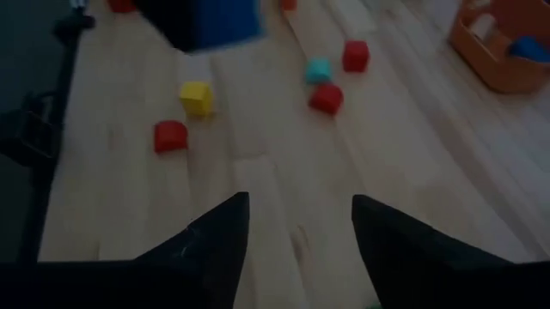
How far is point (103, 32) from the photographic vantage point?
0.455 m

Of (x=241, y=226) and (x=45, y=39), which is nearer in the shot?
(x=241, y=226)

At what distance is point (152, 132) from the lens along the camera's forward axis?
346mm

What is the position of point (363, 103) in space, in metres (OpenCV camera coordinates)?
(0.112, -0.069, 0.367)

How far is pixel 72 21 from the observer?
459 millimetres

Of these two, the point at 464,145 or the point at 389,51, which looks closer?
the point at 464,145

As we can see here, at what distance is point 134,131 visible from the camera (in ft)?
1.140

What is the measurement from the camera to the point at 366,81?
389 millimetres

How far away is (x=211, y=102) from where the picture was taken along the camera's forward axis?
1.203 feet

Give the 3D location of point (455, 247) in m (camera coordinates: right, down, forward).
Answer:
(0.041, 0.021, 0.065)

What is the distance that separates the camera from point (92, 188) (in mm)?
307

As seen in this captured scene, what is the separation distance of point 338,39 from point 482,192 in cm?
28.8

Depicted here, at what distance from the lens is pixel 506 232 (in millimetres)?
277

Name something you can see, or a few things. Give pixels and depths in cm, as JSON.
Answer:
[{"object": "red block", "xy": [170, 136], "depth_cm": 31.9}, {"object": "small yellow cube", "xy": [196, 96], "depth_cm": 33.6}, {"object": "light blue cube", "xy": [318, 69], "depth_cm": 37.6}]

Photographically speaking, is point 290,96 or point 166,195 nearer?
point 166,195

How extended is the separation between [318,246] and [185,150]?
0.186 m

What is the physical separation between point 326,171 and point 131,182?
0.217 meters

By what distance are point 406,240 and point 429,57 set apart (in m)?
0.427
